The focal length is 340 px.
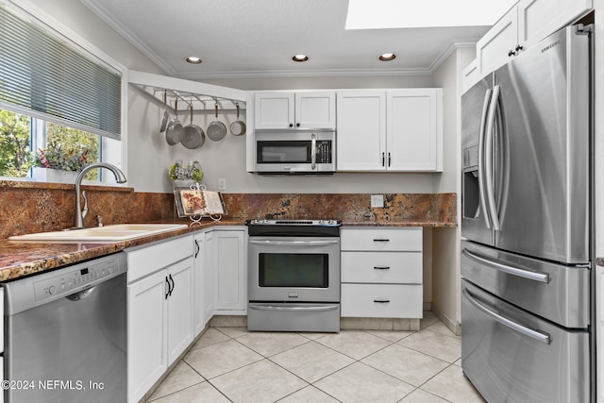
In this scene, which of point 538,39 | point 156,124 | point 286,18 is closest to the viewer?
point 538,39

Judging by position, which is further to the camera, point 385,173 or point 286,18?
point 385,173

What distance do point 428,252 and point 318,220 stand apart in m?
1.21

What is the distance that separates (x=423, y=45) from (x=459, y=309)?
2199mm

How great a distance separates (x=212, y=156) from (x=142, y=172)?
0.81 m

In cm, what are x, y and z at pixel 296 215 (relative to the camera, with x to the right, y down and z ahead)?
(-5, 14, 347)

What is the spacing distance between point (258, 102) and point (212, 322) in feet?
6.58

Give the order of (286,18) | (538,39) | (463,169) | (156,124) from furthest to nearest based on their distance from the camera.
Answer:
1. (156,124)
2. (286,18)
3. (463,169)
4. (538,39)

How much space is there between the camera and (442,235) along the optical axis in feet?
10.3

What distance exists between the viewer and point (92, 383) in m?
1.27

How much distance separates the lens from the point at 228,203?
3.50m

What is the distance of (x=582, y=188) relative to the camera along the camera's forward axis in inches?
48.3

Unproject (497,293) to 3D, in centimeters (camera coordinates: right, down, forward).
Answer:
(94, 44, 163)

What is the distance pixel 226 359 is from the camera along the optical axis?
7.62ft

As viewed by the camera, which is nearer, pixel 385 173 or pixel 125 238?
pixel 125 238

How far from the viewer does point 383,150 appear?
3.08m

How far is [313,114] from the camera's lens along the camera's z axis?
3.11 metres

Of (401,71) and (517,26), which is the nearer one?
(517,26)

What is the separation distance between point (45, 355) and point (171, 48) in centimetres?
258

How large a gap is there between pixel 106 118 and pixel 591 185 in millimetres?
2743

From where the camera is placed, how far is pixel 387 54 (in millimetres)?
3027

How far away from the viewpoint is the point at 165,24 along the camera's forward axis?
248 cm

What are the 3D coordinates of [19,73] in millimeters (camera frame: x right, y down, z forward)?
(-1414, -642, 1696)
